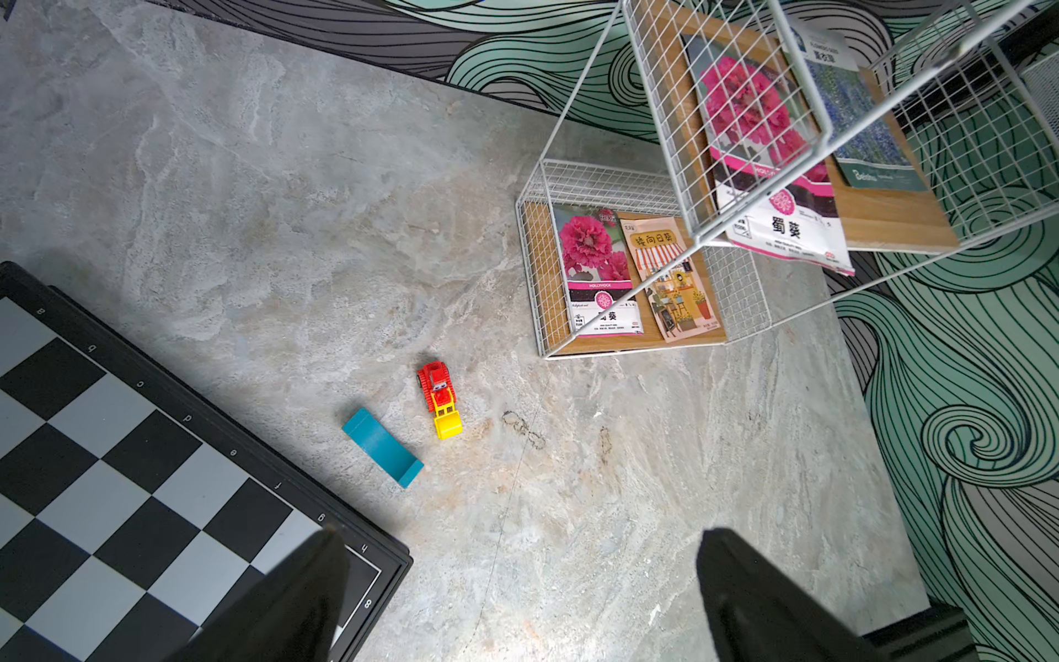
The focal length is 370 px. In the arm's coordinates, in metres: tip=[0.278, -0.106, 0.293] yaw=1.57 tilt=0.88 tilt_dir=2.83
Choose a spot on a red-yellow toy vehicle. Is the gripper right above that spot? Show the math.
Red-yellow toy vehicle: at (436, 382)
Going straight down, the gripper lands at: (416, 503)
Error right in the picture ≈ 0.006 m
Error up in the picture ≈ 0.102 m
Picture right, in the arm's axes = (cos(yaw), sin(yaw)) = (cos(1.57), sin(1.57)) = (0.001, 1.000)
Picture up, in the arm's axes = (-sin(yaw), cos(yaw)) = (-1.000, 0.001)
Move = error right × picture right + error up × picture up = 0.006 × (0.001, 1.000) + 0.102 × (-1.000, 0.001) = (-0.102, 0.006) m
Goal = tip + move = (0.278, -0.106) + (-0.102, 0.006) = (0.176, -0.100) m
Length of the move = √((-0.102)² + 0.006²) = 0.102 m
Lined up (within 0.02 m)? 0.102 ≥ 0.02, so no
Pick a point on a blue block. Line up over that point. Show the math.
Blue block: at (384, 449)
Going straight down, the gripper lands at: (416, 503)
Error right in the picture ≈ -0.035 m
Error up in the picture ≈ 0.044 m
Picture right, in the arm's axes = (cos(yaw), sin(yaw)) = (cos(1.57), sin(1.57)) = (0.001, 1.000)
Picture up, in the arm's axes = (-sin(yaw), cos(yaw)) = (-1.000, 0.001)
Move = error right × picture right + error up × picture up = -0.035 × (0.001, 1.000) + 0.044 × (-1.000, 0.001) = (-0.044, -0.035) m
Goal = tip + move = (0.278, -0.106) + (-0.044, -0.035) = (0.234, -0.141) m
Length of the move = √((-0.044)² + (-0.035)²) = 0.056 m
Lined up before moving (within 0.02 m)? 0.056 ≥ 0.02, so no
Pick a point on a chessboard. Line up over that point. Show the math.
Chessboard: at (156, 508)
Going straight down, the gripper lands at: (416, 503)
Error right in the picture ≈ -0.180 m
Error up in the picture ≈ 0.001 m
Picture right, in the arm's axes = (cos(yaw), sin(yaw)) = (cos(1.57), sin(1.57)) = (0.001, 1.000)
Picture up, in the arm's axes = (-sin(yaw), cos(yaw)) = (-1.000, 0.001)
Move = error right × picture right + error up × picture up = -0.180 × (0.001, 1.000) + 0.001 × (-1.000, 0.001) = (-0.001, -0.180) m
Goal = tip + move = (0.278, -0.106) + (-0.001, -0.180) = (0.277, -0.286) m
Length of the move = √((-0.001)² + (-0.180)²) = 0.180 m
Lined up before moving (within 0.02 m)? 0.180 ≥ 0.02, so no
